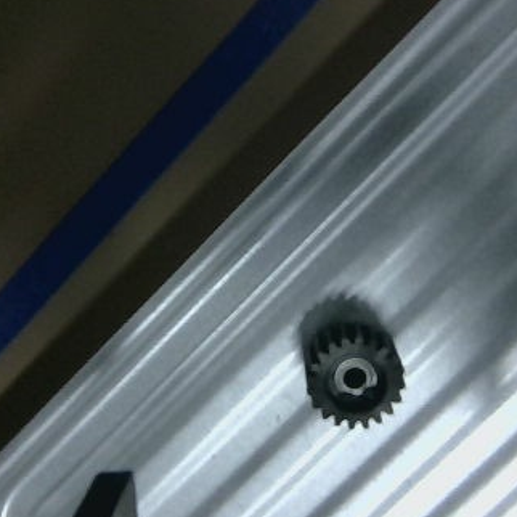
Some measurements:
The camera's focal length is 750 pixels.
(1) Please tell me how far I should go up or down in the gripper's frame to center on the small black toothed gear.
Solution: Up by 2.6 cm.
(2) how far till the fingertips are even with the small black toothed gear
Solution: 0.7 cm.
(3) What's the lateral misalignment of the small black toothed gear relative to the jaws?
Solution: Right by 0.1 cm.
